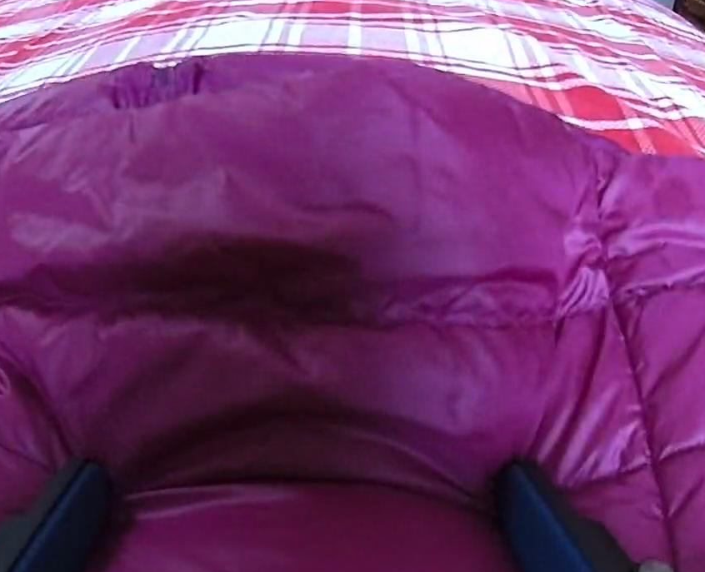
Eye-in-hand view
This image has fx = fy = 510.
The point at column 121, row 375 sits 10.1 cm from the camera.
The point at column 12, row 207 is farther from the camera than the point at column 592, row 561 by 4.1 cm.
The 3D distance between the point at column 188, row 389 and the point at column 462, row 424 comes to 5.9 cm.
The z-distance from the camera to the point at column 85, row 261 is 10.4 cm.
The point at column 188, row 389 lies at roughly 10.1 cm from the camera.
